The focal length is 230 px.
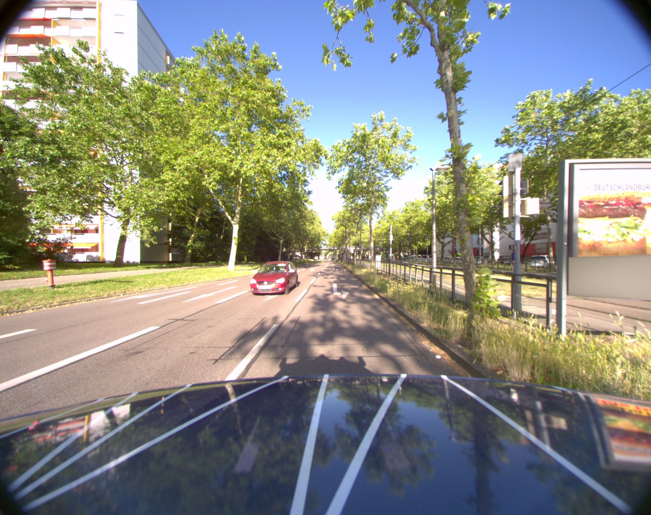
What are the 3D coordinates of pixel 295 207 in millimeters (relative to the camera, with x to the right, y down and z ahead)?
(-3274, -5513, 24049)

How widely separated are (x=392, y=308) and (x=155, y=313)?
7775mm

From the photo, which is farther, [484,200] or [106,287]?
[106,287]

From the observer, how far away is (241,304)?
348 inches

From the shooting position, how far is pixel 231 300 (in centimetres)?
957

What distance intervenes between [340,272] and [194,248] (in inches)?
926

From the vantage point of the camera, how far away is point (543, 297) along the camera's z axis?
3564 millimetres

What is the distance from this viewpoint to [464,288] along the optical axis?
4249 millimetres

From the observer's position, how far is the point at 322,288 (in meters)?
12.6

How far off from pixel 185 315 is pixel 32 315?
200 inches

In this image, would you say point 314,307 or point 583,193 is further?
point 314,307

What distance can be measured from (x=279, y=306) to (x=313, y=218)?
31.5 metres

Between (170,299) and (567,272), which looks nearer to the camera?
(567,272)

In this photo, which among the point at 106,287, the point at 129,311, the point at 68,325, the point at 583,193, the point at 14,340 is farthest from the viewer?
the point at 106,287

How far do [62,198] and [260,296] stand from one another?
15.7 m

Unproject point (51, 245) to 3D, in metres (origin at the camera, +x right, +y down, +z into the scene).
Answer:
(-20.80, -1.08, 17.27)

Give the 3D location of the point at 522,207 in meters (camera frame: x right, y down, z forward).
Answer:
(4.71, -1.27, 5.51)

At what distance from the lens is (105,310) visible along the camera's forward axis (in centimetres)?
823

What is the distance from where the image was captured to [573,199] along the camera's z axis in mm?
3184

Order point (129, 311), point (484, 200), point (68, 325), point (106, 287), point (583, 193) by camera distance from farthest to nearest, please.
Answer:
point (106, 287), point (129, 311), point (68, 325), point (484, 200), point (583, 193)

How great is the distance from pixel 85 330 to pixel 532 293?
10.0 m

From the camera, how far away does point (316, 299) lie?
945 cm

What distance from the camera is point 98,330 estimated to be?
5.94 m
